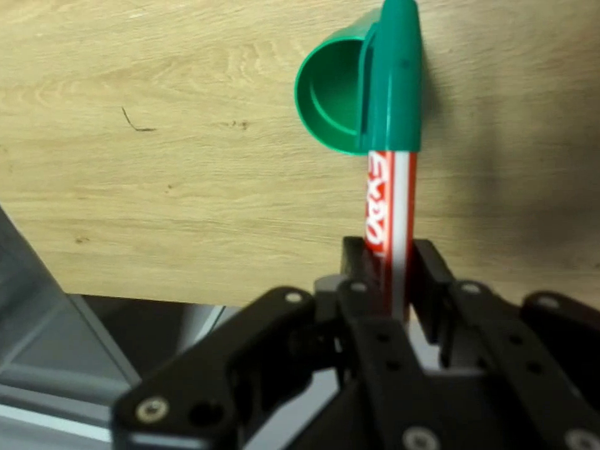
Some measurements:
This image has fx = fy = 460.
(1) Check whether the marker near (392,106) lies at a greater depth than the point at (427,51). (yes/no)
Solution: No.
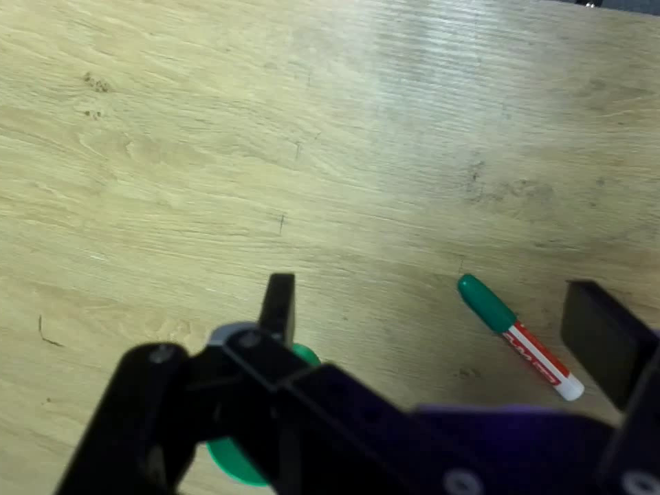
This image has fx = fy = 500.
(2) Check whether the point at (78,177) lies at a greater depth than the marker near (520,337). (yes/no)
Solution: Yes.
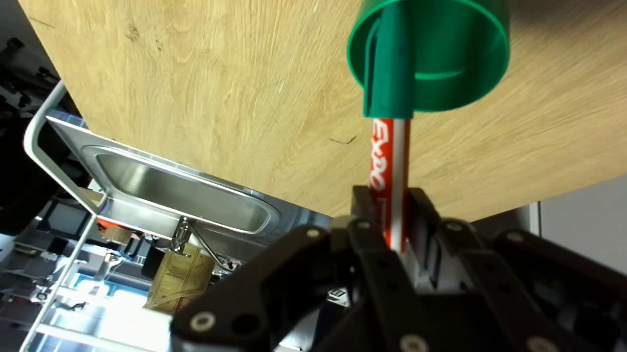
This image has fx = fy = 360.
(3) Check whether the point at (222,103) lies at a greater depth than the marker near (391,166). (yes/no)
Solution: Yes.
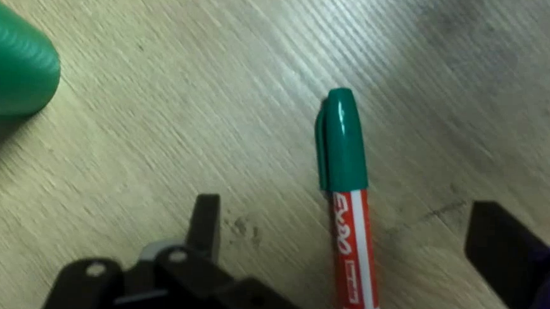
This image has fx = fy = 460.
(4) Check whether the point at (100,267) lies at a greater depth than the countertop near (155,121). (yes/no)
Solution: No.
